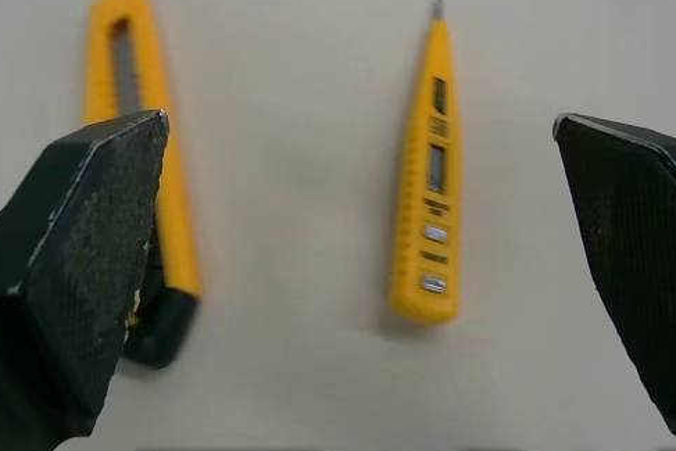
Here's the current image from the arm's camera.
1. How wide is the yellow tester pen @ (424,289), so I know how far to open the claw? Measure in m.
About 0.017 m
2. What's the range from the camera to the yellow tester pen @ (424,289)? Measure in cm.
About 13.8 cm
